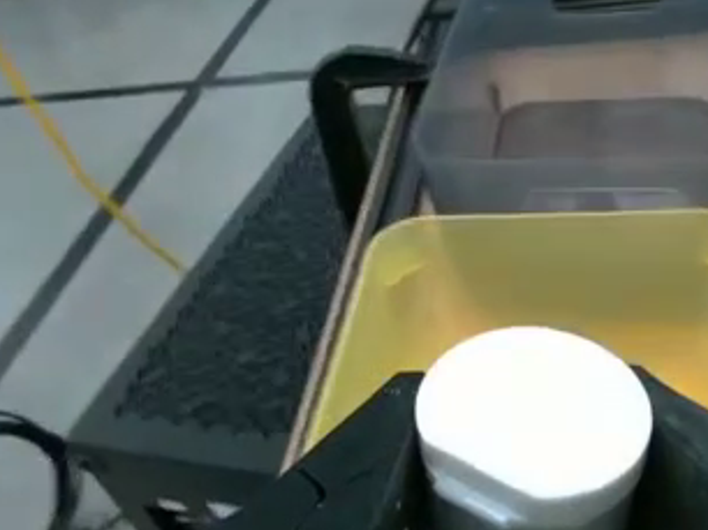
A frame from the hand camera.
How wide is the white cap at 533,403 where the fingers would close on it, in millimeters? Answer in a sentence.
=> Edge to edge, the white cap at 533,403 spans 27 mm.
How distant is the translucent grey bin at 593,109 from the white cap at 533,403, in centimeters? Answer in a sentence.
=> The direct distance between the white cap at 533,403 and the translucent grey bin at 593,109 works out to 35.5 cm.
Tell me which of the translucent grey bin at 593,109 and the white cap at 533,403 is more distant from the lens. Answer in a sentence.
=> In this photo, of the translucent grey bin at 593,109 and the white cap at 533,403, the more distant one is the translucent grey bin.
